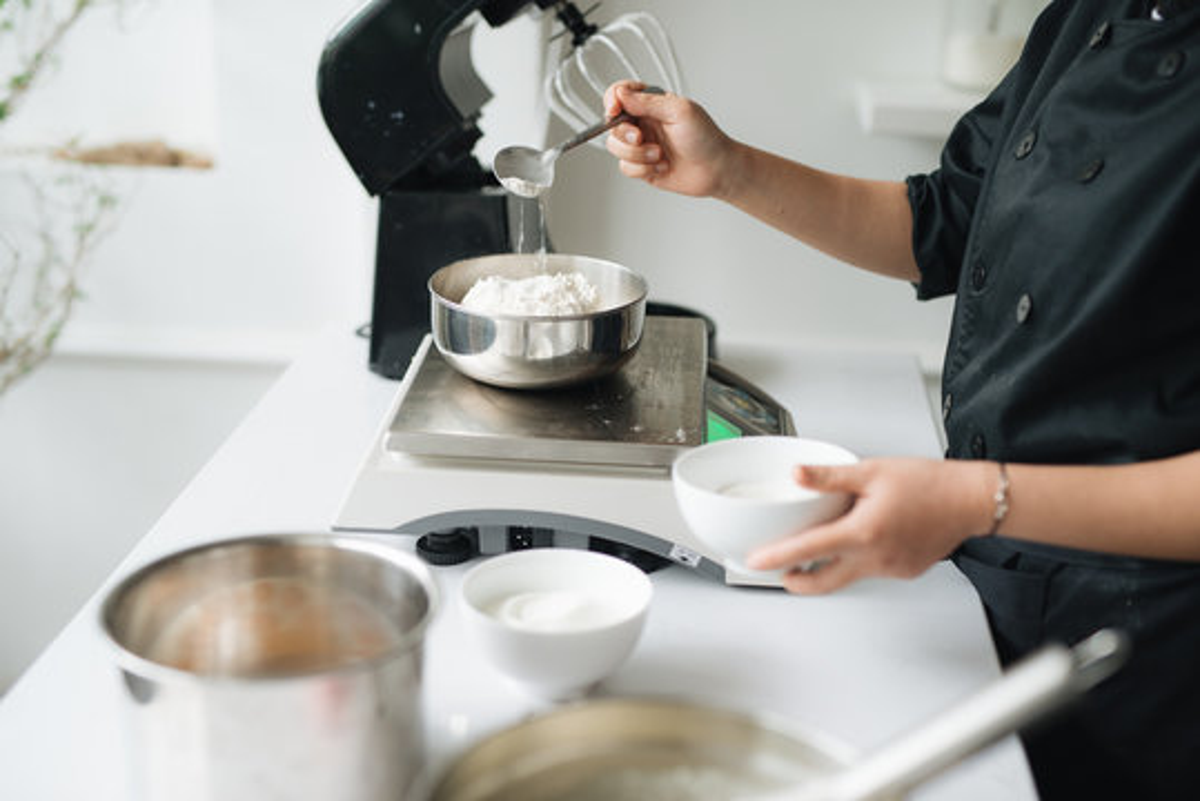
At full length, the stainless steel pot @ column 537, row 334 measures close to six inches.
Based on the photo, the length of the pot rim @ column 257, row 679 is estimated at seven inches.
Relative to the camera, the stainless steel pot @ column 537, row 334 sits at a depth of forty-nine inches.
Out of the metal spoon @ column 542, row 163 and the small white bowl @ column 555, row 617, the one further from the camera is the metal spoon.
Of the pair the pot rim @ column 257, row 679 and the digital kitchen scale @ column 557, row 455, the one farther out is the digital kitchen scale.
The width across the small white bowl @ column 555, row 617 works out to four inches.
